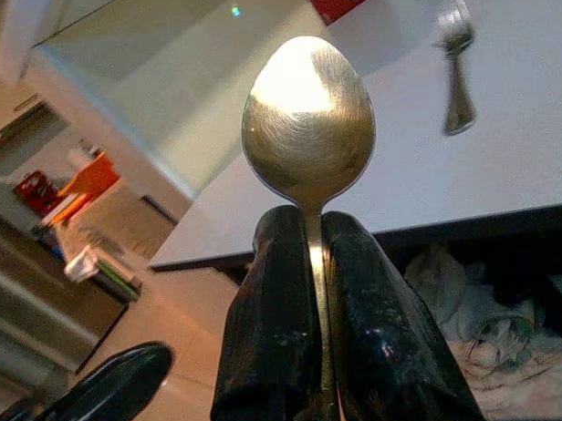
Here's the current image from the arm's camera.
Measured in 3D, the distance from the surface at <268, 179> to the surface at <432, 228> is 156 millimeters.
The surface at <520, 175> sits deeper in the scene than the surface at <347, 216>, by 117 millimeters.
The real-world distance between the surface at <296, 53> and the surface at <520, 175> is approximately 165 millimeters.
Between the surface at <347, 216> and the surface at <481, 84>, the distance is 264 millimeters.
